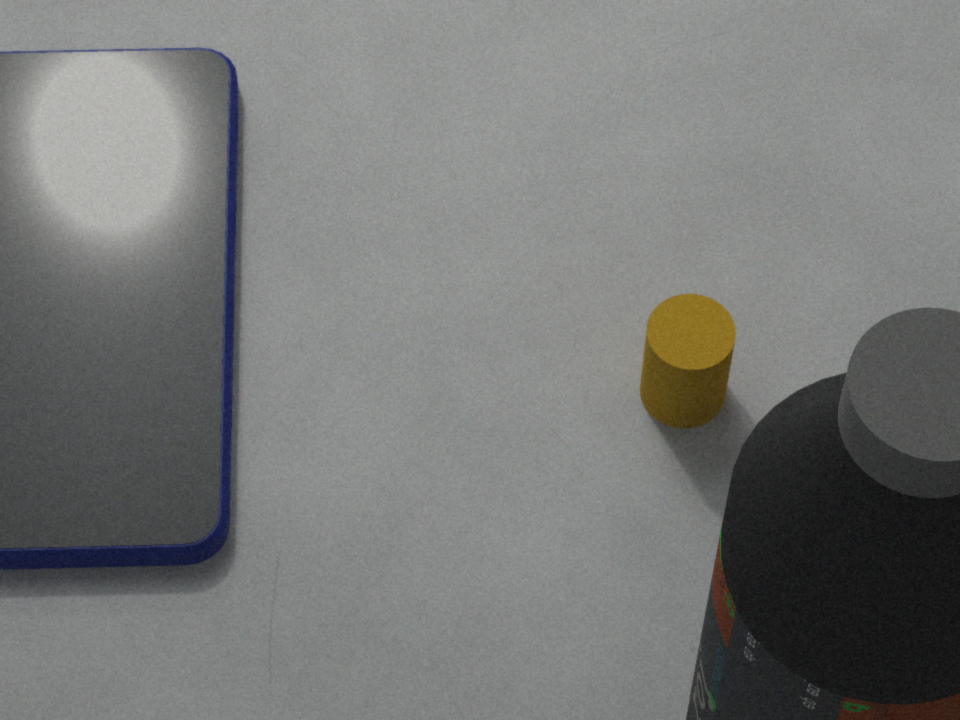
the spot at (743, 420) distance from lens ... 24.5 inches
the cap at pixel (687, 360) camera range ... 23.5 inches
depth to the spot at (700, 594) ... 23.5 inches
